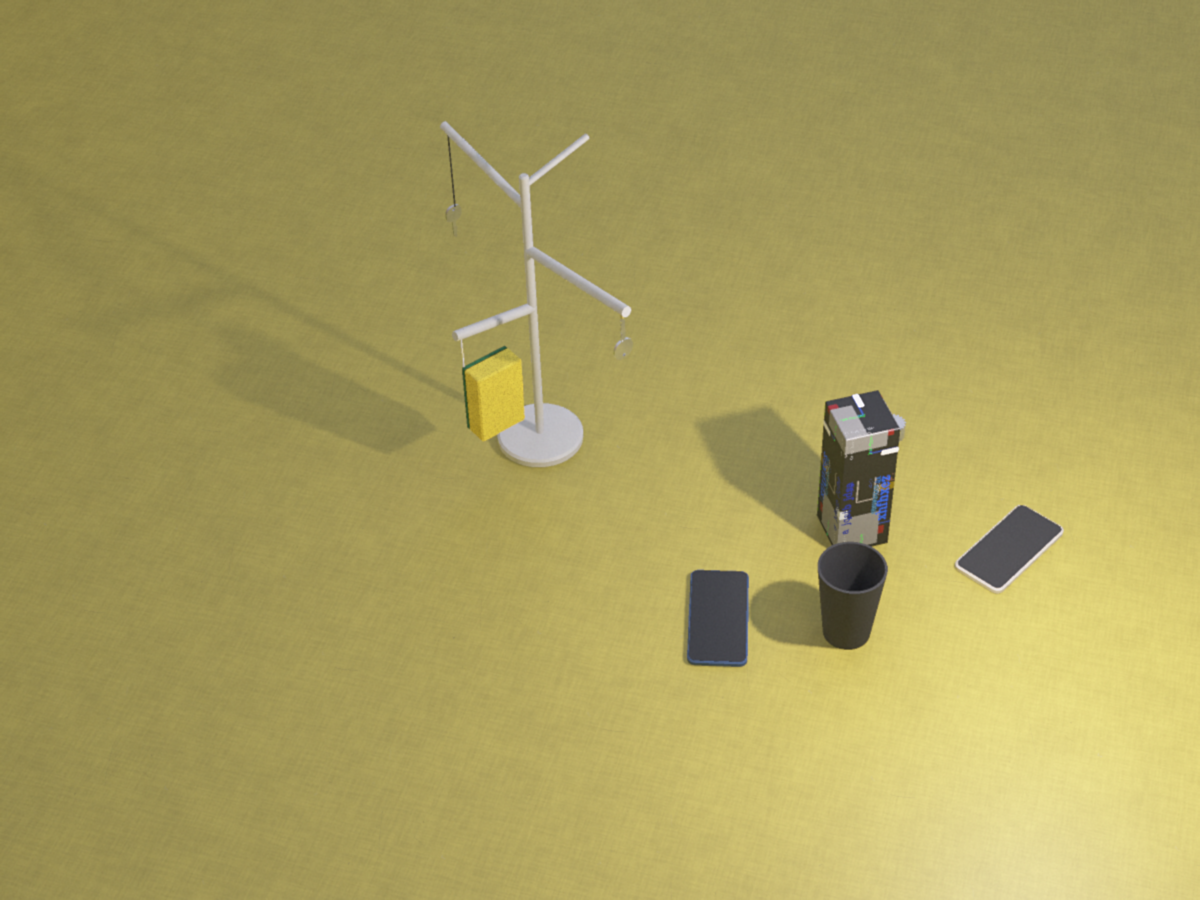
[request] How far does the point at column 854, row 639 lie from the point of view of this shot? Tell me briefly.
[reply] About 7.5 feet.
[request] How far does the cup at column 850, row 592 lie from the point of view of this shot? Tell me briefly.
[reply] About 7.3 feet.
[request] How far does the sponge at column 493, row 393 lie from the point of view of this shot? Tell me briefly.
[reply] About 7.9 feet.
[request] How far does the phone at column 718, row 618 lie from the point of view of this shot? Tell me briefly.
[reply] About 7.7 feet.
[request] How far does the point at column 512, row 366 lie from the point of view of this shot? Tell me briefly.
[reply] About 7.9 feet.
